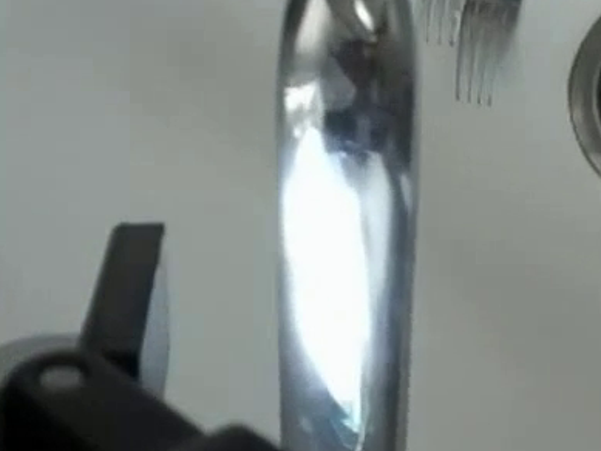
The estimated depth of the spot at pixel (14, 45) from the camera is 507 mm.
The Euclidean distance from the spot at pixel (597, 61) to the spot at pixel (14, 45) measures 280 mm.
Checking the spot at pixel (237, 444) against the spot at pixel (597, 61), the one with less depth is the spot at pixel (237, 444).
